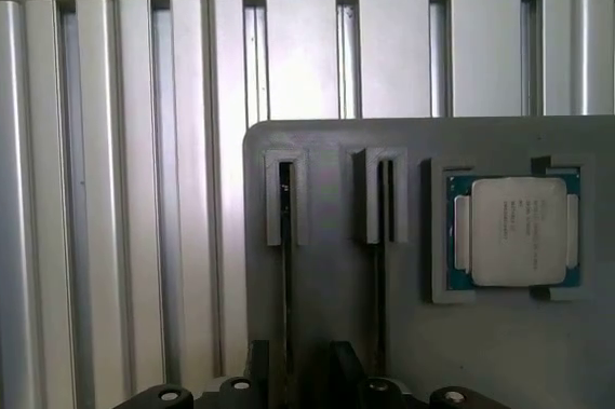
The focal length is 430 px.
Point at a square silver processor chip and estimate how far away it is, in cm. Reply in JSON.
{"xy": [518, 213], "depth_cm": 16.3}
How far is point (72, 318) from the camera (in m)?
0.187
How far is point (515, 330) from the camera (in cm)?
17.8
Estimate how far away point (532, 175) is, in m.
0.171
